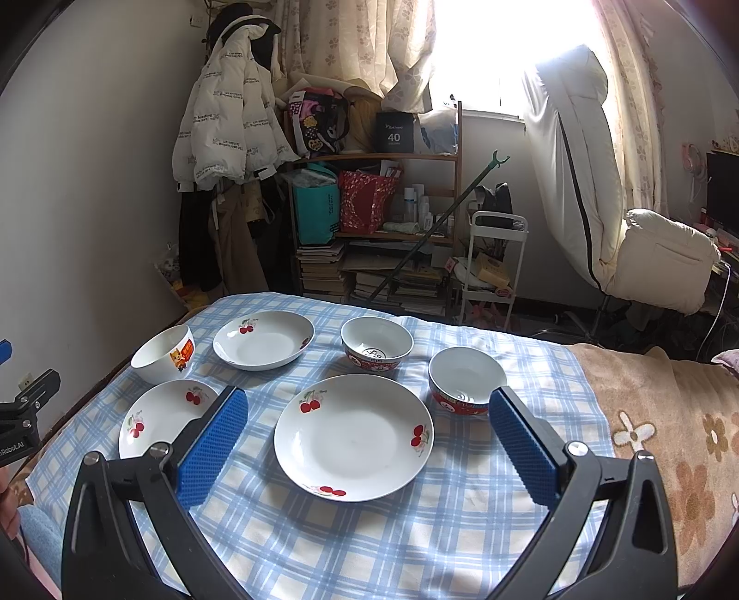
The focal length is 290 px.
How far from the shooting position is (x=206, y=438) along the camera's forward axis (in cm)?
7.2

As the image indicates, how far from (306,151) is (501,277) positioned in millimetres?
875

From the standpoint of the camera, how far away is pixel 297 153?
39.87 inches

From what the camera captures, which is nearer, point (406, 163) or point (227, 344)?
point (227, 344)

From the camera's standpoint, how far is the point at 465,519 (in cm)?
22.4

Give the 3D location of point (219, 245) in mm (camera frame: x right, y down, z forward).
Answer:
(-636, -261, 1078)

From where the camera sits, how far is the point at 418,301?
1221mm

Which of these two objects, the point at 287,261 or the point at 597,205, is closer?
the point at 597,205

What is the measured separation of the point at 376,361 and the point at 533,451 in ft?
1.079

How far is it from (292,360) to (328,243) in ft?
2.627

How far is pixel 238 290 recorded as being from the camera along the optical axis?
1.211 meters

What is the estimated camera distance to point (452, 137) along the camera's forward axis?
0.867 m

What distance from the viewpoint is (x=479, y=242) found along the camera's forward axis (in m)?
1.073

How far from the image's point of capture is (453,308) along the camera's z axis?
47.79 inches

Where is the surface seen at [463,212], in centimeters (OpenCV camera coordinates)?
(36.3, -36.2, 101.6)

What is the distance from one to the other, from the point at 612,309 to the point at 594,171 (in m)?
0.830

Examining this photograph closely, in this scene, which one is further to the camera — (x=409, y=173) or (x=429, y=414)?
(x=409, y=173)

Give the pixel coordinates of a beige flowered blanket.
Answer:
[670, 439]
